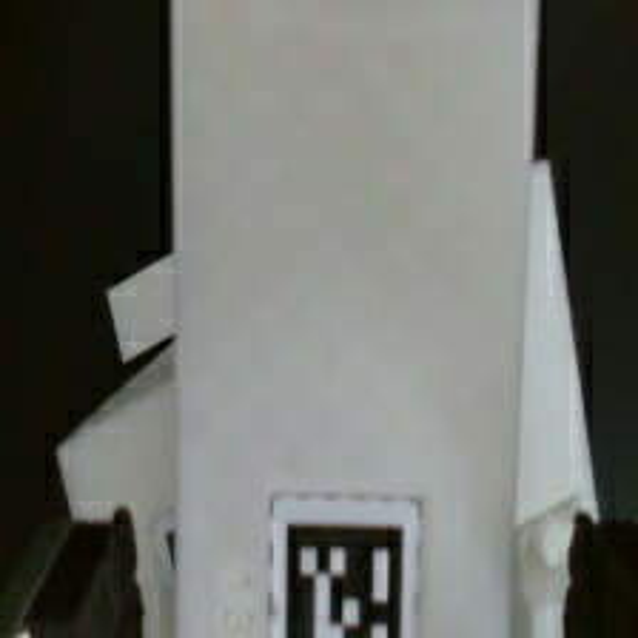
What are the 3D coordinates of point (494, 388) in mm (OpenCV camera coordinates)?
(27, 7, 71)

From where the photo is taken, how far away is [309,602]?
75 millimetres

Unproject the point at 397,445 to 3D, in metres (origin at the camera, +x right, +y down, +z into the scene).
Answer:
(0.012, 0.012, 0.073)

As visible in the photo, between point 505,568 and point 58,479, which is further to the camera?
point 58,479

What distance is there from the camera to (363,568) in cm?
7.5

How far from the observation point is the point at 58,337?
236 mm

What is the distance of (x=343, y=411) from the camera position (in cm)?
7.3

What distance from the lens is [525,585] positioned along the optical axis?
0.374 ft

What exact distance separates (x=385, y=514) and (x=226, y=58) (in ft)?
0.157

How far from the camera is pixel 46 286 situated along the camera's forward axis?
0.234 metres

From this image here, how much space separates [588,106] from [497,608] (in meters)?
0.209

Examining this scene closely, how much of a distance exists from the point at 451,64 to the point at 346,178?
0.062 ft

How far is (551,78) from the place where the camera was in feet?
0.753

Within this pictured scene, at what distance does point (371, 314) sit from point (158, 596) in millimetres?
71

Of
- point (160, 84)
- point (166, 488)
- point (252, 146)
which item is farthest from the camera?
point (160, 84)

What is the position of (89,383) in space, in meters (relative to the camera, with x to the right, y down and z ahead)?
(-0.123, 0.021, 0.238)

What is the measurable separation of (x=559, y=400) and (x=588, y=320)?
0.515 feet

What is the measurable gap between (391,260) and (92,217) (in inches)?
8.20

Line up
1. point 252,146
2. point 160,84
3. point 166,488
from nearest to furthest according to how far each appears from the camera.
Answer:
point 252,146 → point 166,488 → point 160,84

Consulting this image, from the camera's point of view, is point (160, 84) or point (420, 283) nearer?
point (420, 283)

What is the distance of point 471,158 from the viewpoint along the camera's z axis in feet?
0.230

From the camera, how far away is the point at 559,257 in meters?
0.106

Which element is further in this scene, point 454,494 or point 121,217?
point 121,217
